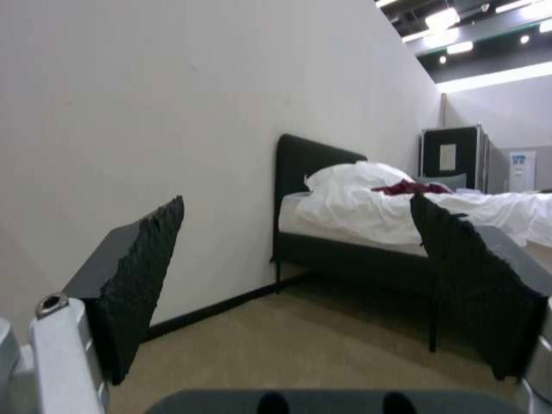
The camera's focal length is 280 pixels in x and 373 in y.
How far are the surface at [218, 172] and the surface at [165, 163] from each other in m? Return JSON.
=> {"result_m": 0.31}
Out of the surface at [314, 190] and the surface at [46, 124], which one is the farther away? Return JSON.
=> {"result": "surface at [314, 190]"}
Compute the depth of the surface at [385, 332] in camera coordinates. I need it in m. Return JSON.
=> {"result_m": 1.45}
